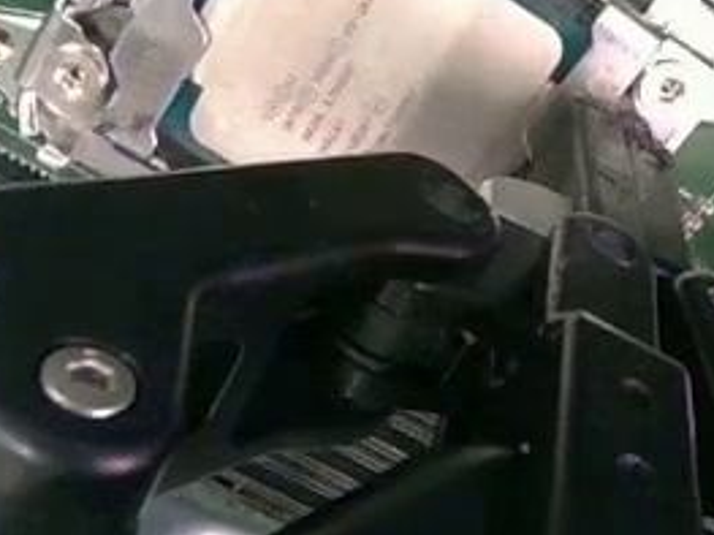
Tell me whether the surface at (x=492, y=359) is closer to the camera than the cpu at pixel (x=376, y=36). Write 1 for yes and 0 for no.
1
Depth order question: does the surface at (x=264, y=520) come after the surface at (x=329, y=215) going away from the camera? Write 1 for yes and 0 for no.
1
Does the gap between the lens and the surface at (x=557, y=327) exceed 16 centimetres? Write 1 for yes and 0 for no.
0
The surface at (x=210, y=338) — depth in centimetres? Reply in plain English.
Its depth is about 9.1 centimetres.
Camera distance of the surface at (x=261, y=237) in centimetres? Reply in plain English.
Roughly 9.5 centimetres from the viewpoint.
What's the camera depth reading for the surface at (x=471, y=61) in centimetres? Reply in plain English.
The camera is 14.8 centimetres from the surface at (x=471, y=61).
